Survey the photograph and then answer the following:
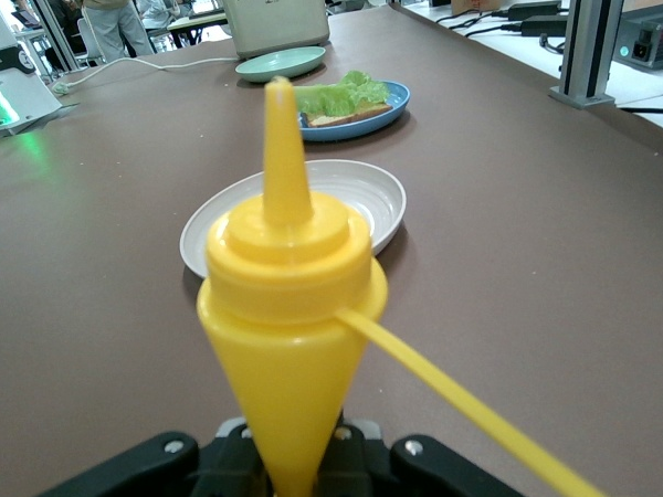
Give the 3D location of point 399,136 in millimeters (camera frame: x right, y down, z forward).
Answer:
(86, -142, 539)

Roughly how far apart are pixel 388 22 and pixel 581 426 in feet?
4.12

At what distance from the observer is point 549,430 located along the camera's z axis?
21.0 cm

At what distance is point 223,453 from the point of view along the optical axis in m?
0.11

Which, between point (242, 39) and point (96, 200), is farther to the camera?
point (242, 39)

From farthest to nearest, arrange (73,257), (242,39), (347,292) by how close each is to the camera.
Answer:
(242,39), (73,257), (347,292)

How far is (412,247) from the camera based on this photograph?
349mm

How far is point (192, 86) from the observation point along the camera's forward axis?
3.271 feet

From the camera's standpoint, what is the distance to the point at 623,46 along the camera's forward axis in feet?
2.03

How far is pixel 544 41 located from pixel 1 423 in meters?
0.93

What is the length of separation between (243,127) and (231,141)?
5.6 cm

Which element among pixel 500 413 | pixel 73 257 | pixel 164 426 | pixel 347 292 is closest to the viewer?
pixel 347 292

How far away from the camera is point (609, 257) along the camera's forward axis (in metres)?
0.30

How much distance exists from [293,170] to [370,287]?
0.099ft

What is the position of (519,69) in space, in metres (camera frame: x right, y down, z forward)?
(0.302, -0.288, 0.674)

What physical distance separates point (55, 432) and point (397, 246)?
10.60 inches

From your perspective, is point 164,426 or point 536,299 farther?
point 536,299

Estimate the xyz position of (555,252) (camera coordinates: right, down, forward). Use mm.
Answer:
(166, 3, 314)

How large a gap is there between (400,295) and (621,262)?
15.5cm

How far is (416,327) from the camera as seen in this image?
280mm

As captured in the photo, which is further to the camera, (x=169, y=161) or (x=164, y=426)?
(x=169, y=161)

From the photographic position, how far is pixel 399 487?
0.11 m

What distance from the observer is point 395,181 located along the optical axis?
384 mm
